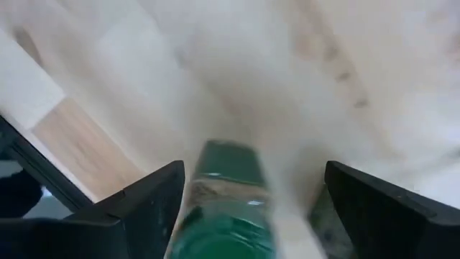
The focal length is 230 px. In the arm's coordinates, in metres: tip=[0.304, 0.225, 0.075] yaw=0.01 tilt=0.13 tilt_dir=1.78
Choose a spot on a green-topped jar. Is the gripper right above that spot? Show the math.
Green-topped jar: at (228, 205)
Where the gripper would land: (250, 129)
Offset right in the picture: about -0.012 m
Offset up in the picture: about -0.011 m
Picture right, in the arm's axes = (cos(yaw), sin(yaw)) = (cos(0.01), sin(0.01)) = (1.000, 0.010)
Picture up, in the arm's axes = (-sin(yaw), cos(yaw)) = (-0.010, 1.000)
Move = offset right * picture right + offset up * picture up = -0.012 * (1.000, 0.010) + (-0.011) * (-0.010, 1.000) = (-0.012, -0.011) m
Target = tip + move = (0.304, 0.225) + (-0.012, -0.011) = (0.292, 0.214) m
Length of the move = sqrt((-0.012)^2 + (-0.011)^2) = 0.016 m
Lined up (within 0.02 m)? 0.016 < 0.02, so yes
